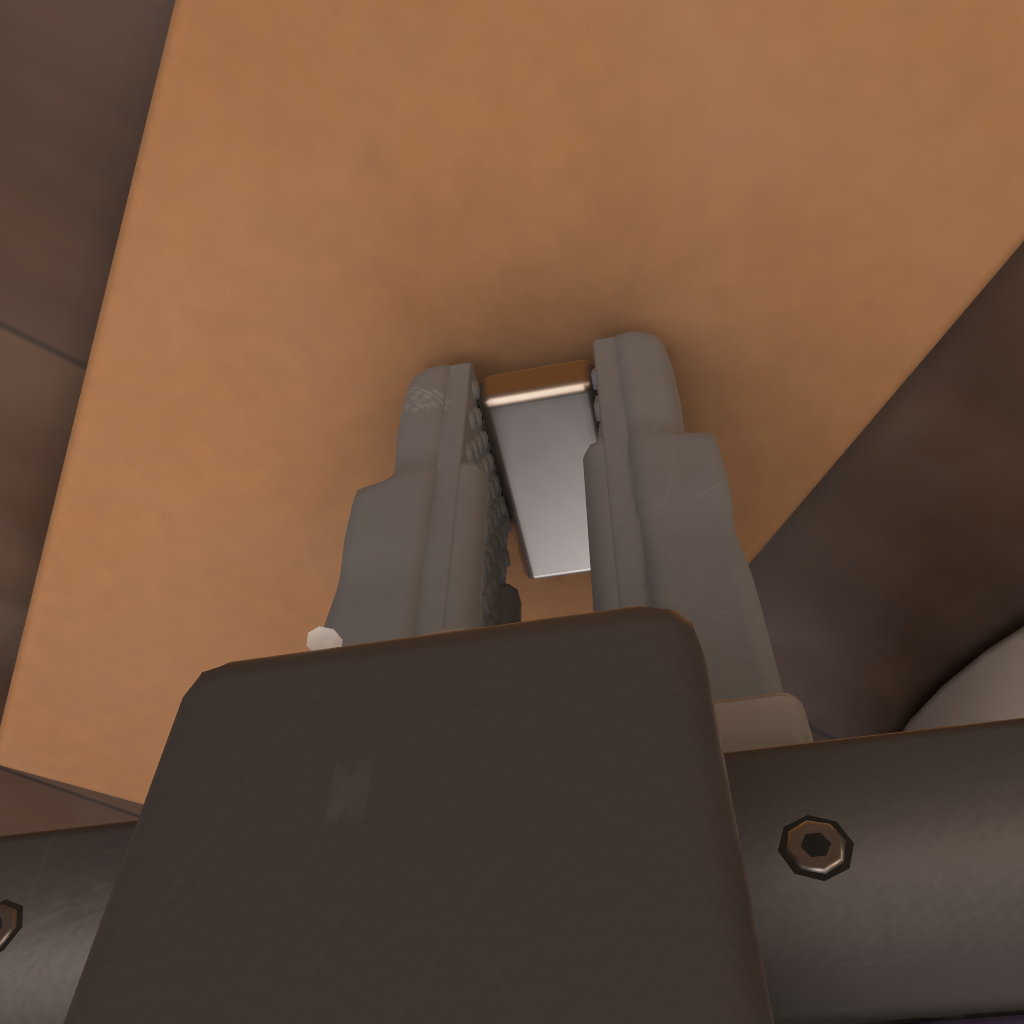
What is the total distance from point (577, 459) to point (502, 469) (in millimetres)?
12

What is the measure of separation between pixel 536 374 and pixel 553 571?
0.119 feet

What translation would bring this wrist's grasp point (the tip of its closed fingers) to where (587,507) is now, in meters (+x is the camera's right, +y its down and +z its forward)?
(0.003, 0.014, -0.039)

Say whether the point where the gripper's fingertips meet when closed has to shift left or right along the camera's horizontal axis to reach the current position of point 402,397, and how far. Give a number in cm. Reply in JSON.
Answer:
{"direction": "left", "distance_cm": 2.4}

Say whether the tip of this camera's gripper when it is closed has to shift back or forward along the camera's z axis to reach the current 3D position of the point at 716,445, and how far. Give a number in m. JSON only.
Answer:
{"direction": "back", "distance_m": 0.038}

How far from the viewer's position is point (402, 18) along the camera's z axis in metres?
0.124

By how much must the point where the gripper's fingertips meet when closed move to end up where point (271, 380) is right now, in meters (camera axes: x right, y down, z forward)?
(-0.044, -0.007, 0.000)

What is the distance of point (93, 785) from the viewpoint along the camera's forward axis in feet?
0.740

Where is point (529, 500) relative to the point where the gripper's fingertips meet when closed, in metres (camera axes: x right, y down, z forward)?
(-0.003, 0.012, 0.000)

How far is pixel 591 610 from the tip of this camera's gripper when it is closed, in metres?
0.046

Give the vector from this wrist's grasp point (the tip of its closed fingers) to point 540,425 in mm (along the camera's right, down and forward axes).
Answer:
(-1, 1, -9)

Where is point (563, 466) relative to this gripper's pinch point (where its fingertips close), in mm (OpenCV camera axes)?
(2, 7, -4)

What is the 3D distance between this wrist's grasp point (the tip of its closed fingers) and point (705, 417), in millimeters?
26

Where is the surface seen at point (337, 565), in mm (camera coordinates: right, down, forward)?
(-32, 10, 182)

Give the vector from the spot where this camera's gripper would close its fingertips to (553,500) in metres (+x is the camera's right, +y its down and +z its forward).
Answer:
(0.001, 0.012, 0.000)

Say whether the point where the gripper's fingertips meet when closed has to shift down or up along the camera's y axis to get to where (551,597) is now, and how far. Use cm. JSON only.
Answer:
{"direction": "down", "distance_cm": 3.0}

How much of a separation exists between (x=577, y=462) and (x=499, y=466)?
0.012 meters

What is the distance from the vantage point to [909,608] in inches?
7.78

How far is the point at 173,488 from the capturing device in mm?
172

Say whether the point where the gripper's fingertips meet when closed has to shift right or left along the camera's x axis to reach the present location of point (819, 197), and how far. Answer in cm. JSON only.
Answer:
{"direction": "right", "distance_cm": 3.7}
